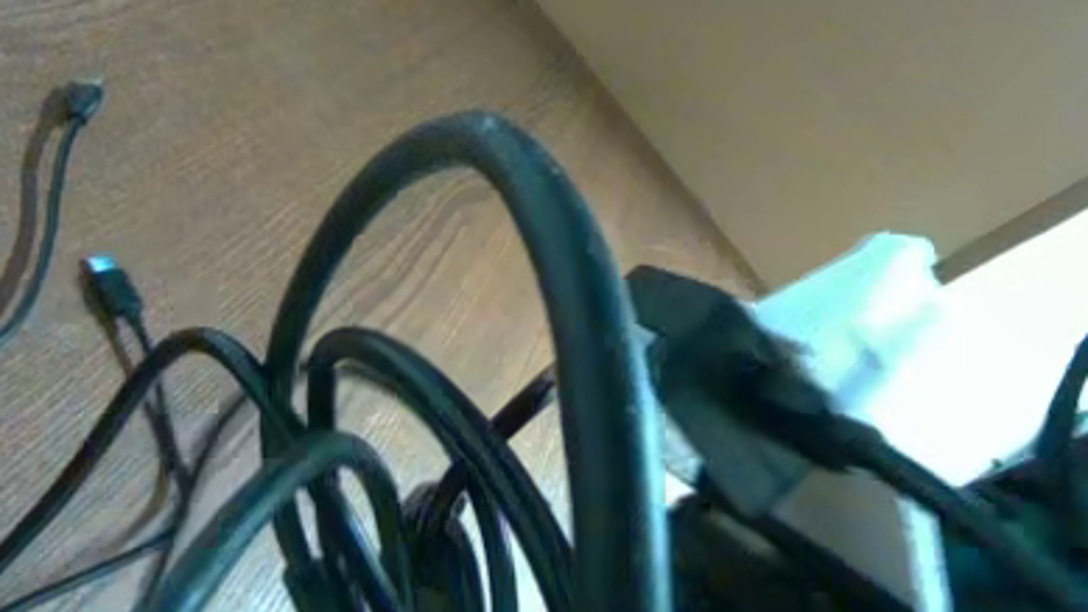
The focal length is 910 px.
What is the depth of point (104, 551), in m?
0.250
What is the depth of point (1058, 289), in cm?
93.7
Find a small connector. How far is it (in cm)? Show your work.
Pixel: (113, 297)
Edges: (91, 258), (124, 316)
Apparent span = sqrt((124 - 91)^2 + (316 - 258)^2) = 67 px
Physical span ≈ 2.3 cm
Distance from the camera = focal length * physical span / apparent span = 910 * 2.3 / 67 = 31.2 cm
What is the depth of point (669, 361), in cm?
15.4
